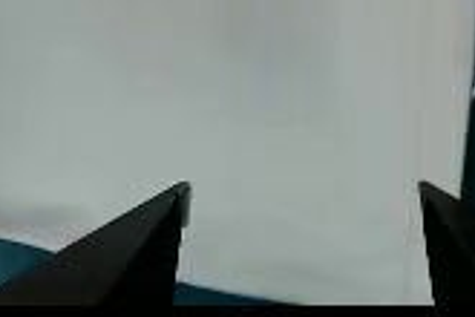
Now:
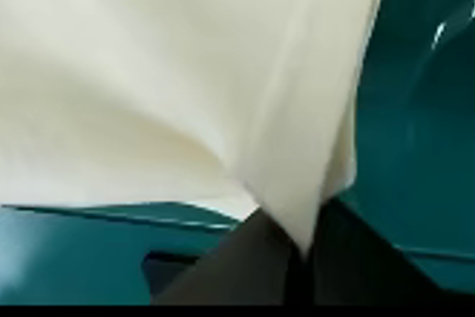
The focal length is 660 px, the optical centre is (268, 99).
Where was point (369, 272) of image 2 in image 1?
on the gripper
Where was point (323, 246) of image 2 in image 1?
on the gripper
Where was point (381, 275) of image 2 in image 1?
on the gripper
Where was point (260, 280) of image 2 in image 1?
on the gripper
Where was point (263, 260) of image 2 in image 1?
on the gripper
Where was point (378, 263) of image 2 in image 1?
on the gripper
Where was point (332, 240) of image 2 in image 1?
on the gripper
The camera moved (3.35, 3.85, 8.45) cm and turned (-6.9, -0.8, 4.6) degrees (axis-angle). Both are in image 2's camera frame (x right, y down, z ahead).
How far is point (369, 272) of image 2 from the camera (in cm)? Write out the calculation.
Same point in image 1: it moves with the camera, so can't triangulate
Estimated depth ≈ 11.4 cm
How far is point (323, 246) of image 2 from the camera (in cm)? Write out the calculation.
Same point in image 1: it moves with the camera, so can't triangulate
Estimated depth ≈ 12.9 cm
